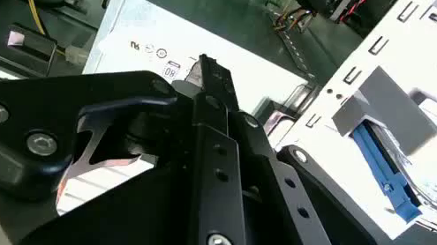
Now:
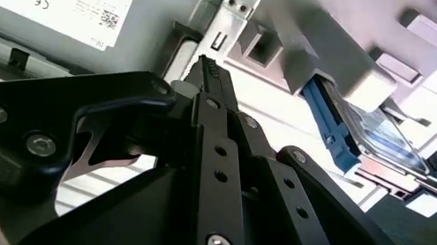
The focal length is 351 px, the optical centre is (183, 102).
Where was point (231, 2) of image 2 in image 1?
[329, 91]
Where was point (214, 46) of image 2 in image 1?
[308, 124]
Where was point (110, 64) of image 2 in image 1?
hidden
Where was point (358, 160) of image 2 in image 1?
[420, 211]
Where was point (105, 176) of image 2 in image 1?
hidden
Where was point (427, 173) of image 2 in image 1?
out of view
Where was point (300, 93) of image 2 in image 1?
[350, 136]
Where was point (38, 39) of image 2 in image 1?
hidden
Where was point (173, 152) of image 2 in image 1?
on the gripper
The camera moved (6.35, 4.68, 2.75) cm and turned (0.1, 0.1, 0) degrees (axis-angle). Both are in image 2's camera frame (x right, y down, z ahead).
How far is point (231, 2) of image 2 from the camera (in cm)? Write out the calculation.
Match in image 1: (329, 91)
Lens distortion: small
Without the rotation = (329, 91) rotated by (-0.1, -0.1, 0) degrees = (328, 92)
Shift in x = 328 - 231 = 97 px
Pixels from centre = 328 - 183 = 145 px
Depth = (focal length × move right - pixels from centre × move ahead) / shift = (351 × 6.35 - 145 × 2.75) / 97 = (2228.85 - 398.75) / 97 = 1830.1 / 97 = 18.9 cm
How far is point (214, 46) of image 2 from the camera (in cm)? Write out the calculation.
Match in image 1: (308, 124)
Lens distortion: small
Without the rotation = (308, 124) rotated by (-0.1, -0.1, 0) degrees = (307, 125)
Shift in x = 307 - 214 = 93 px
Pixels from centre = 307 - 183 = 124 px
Depth = (focal length × move right - pixels from centre × move ahead) / shift = (351 × 6.35 - 124 × 2.75) / 93 = (2228.85 - 341) / 93 = 1887.85 / 93 = 20.3 cm
